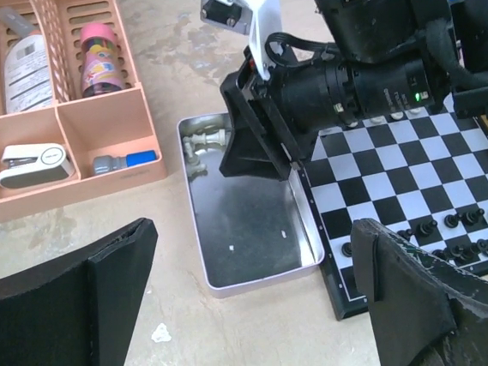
At full length, the white stapler measures close to 59mm.
Measured across, the white stapler comes to 41mm.
The board at pixel (409, 171) appears at a camera distance of 446mm.
Checking the pink cap against the white stapler, the farther from the camera turns out to be the pink cap.
